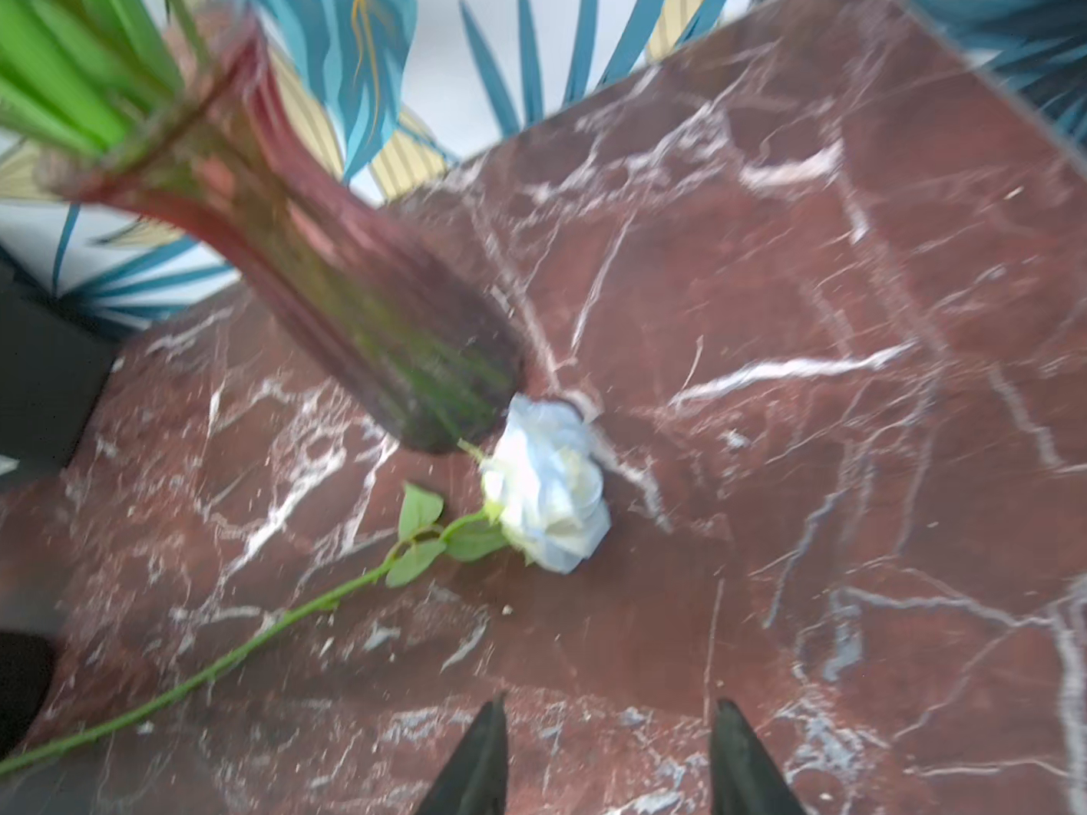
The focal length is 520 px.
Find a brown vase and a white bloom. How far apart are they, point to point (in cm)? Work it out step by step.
Brown vase: at (372, 305), depth ≈ 25.5 cm
White bloom: at (541, 473), depth ≈ 24.6 cm
Gap across the image ≈ 11.4 cm
Depth gap = 25.5 − 24.6 = 0.9 cm
Distance = √(gap across the image² + depth gap²) = √(11.4² + 0.9²) = 11.4 cm
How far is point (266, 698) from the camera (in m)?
0.318
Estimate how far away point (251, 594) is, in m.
0.359
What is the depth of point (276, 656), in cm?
32.9
